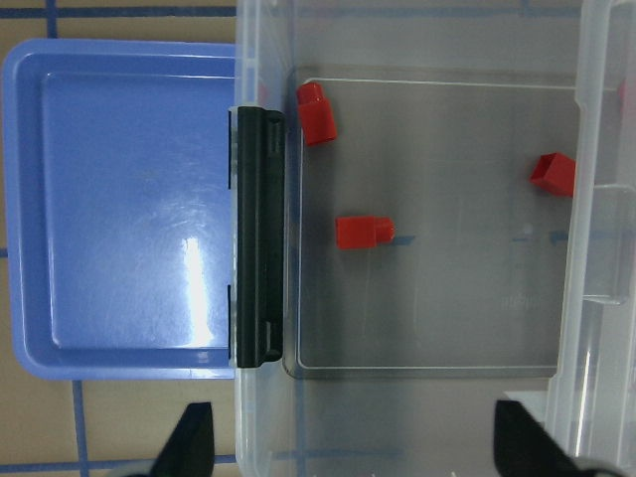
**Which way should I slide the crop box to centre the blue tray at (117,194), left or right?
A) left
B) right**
A

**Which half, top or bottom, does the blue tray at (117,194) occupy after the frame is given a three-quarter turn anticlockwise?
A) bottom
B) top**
B

